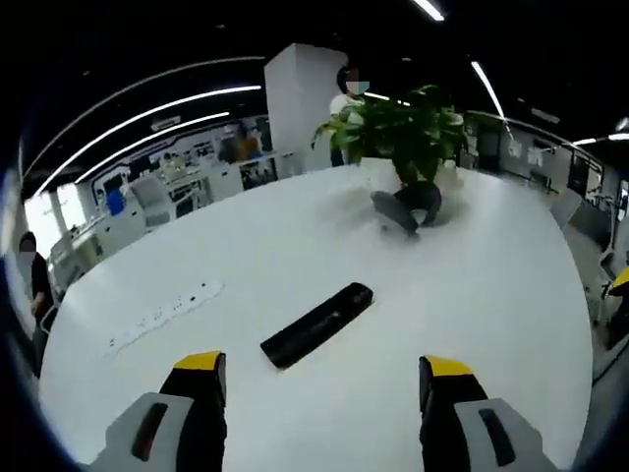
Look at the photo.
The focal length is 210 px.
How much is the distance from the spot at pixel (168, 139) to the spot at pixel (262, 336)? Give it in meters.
5.842
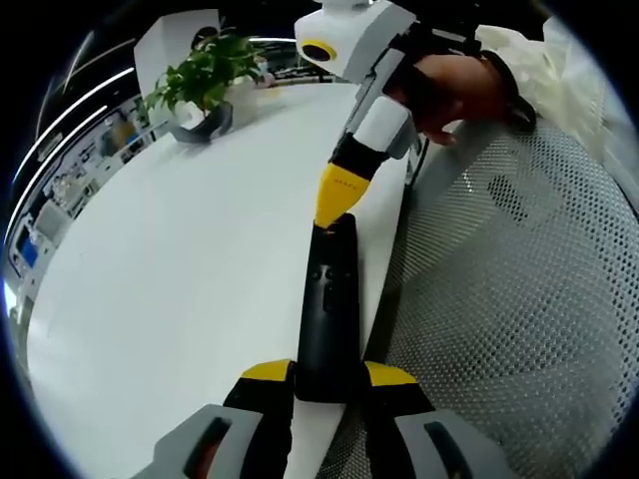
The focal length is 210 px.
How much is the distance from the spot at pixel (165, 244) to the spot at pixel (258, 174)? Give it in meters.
0.155
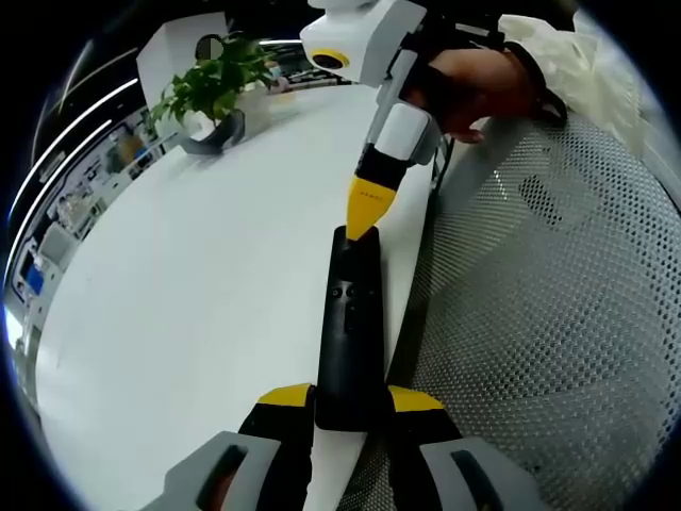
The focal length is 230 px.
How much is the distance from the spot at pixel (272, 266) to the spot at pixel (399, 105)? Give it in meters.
0.151
